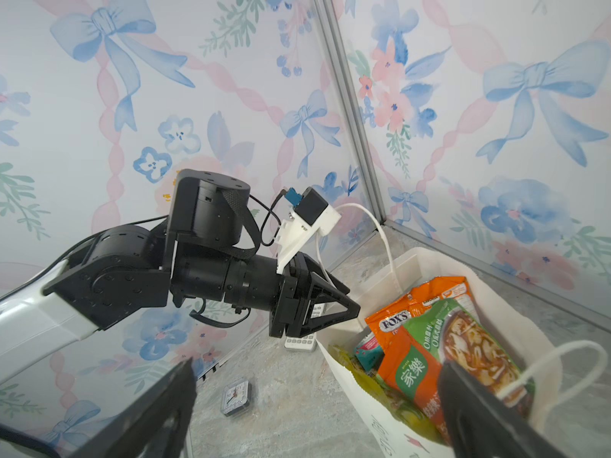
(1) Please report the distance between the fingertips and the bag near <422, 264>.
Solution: 29.9 cm
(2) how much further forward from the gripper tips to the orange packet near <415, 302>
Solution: 19.2 cm
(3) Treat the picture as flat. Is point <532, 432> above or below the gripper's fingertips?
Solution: Below
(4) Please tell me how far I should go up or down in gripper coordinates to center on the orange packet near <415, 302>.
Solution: 14.1 cm down
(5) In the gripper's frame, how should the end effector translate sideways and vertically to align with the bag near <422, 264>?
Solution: 14.9 cm right / 11.4 cm down
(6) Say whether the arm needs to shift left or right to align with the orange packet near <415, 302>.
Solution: Right
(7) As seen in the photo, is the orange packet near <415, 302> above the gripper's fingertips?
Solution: Yes
